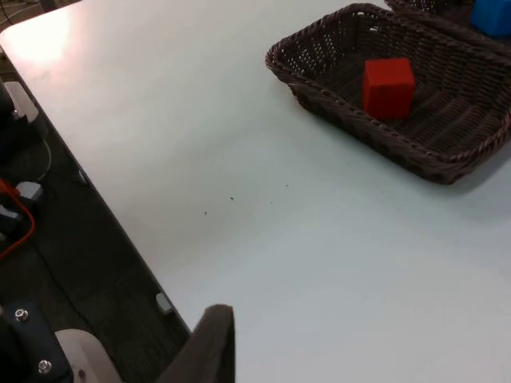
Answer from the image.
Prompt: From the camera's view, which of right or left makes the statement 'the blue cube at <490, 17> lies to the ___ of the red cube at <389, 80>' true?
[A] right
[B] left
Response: [A] right

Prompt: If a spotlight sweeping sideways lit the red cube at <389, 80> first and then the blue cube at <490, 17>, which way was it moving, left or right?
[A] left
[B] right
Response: [B] right

